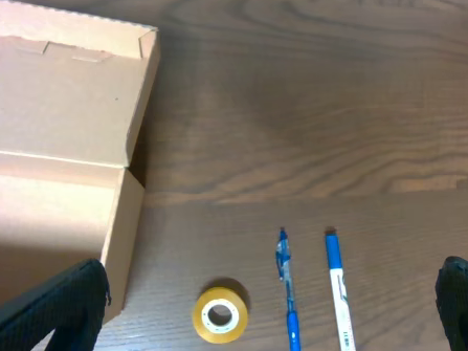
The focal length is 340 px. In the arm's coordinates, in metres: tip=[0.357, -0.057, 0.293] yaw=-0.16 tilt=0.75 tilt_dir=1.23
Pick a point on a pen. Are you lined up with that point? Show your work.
Pen: pixel (283, 253)
Spot straight below the gripper: (224, 271)
Gap right in the image ≈ 0.066 m
Gap up in the image ≈ 0.021 m
Image right, in the arm's axes = (cos(yaw), sin(yaw)) = (cos(-0.16), sin(-0.16)) = (0.987, -0.159)
Image up, in the arm's axes = (-sin(yaw), cos(yaw)) = (0.159, 0.987)
Move = gap right × image right + gap up × image up = 0.066 × (0.987, -0.159) + 0.021 × (0.159, 0.987) = (0.068, 0.010) m
Goal = tip + move = (0.357, -0.057) + (0.068, 0.010) = (0.425, -0.047) m
Distance to move = √(0.068² + 0.010²) = 0.069 m
Lined up (within 0.02 m)? 0.069 ≥ 0.02, so no
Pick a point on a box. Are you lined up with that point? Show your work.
Box: pixel (47, 69)
Spot straight below the gripper: (224, 271)
Gap right in the image ≈ -0.185 m
Gap up in the image ≈ 0.187 m
Image right, in the arm's axes = (cos(yaw), sin(yaw)) = (cos(-0.16), sin(-0.16)) = (0.987, -0.159)
Image up, in the arm's axes = (-sin(yaw), cos(yaw)) = (0.159, 0.987)
Move = gap right × image right + gap up × image up = -0.185 × (0.987, -0.159) + 0.187 × (0.159, 0.987) = (-0.153, 0.214) m
Goal = tip + move = (0.357, -0.057) + (-0.153, 0.214) = (0.204, 0.157) m
Distance to move = √((-0.153)² + 0.214²) = 0.263 m
Lined up (within 0.02 m)? 0.263 ≥ 0.02, so no
